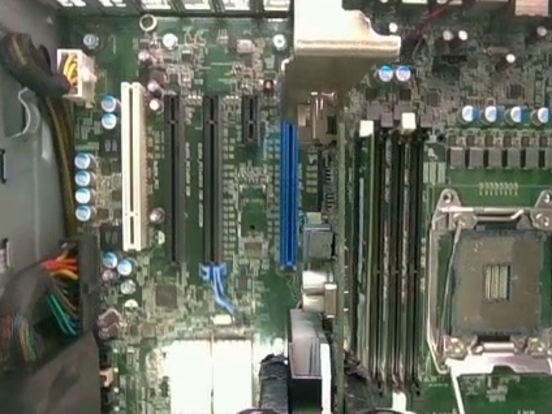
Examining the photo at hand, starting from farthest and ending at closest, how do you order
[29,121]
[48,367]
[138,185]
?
[138,185]
[29,121]
[48,367]

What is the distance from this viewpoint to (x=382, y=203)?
0.28 m

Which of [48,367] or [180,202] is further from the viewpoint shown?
[180,202]

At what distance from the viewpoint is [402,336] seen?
28.1cm

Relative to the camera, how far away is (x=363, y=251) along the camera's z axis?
0.28 m

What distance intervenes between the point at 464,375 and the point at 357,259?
0.298ft

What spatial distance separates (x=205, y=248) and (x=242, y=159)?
5.2 centimetres

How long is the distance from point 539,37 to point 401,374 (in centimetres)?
19.6

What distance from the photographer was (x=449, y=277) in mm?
280

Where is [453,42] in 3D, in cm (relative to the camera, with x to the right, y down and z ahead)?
(9.4, -8.7, 27.2)

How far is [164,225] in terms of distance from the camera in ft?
0.90

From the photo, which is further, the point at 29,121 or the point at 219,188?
the point at 219,188

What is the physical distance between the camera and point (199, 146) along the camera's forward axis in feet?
0.91

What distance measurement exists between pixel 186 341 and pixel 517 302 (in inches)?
7.24

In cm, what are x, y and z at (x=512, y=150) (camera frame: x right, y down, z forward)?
(12.6, -3.0, 27.1)

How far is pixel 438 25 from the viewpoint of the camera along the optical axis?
10.75 inches

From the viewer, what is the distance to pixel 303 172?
27.7 centimetres

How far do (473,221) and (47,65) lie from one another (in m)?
0.23

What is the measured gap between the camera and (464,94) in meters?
0.28

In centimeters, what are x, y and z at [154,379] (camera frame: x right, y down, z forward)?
(-6.7, 9.5, 28.1)

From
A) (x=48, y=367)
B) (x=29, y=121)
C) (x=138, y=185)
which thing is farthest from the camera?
(x=138, y=185)

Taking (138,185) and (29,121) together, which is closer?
(29,121)

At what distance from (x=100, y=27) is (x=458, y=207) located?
21.4cm
